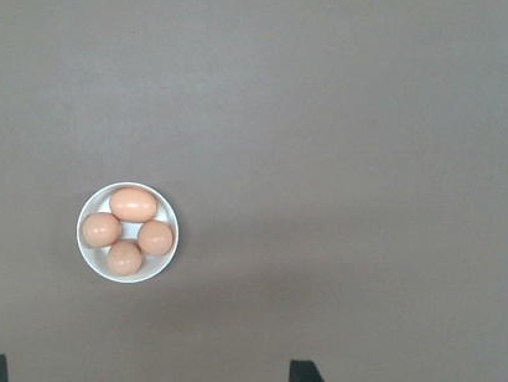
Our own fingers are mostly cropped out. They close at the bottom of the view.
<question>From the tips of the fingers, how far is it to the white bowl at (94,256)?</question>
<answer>approx. 42.3 cm</answer>
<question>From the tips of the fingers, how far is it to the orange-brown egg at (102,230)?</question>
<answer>approx. 40.5 cm</answer>
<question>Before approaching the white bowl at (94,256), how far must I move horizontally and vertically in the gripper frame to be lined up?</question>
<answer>left 9.2 cm; down 6.0 cm</answer>
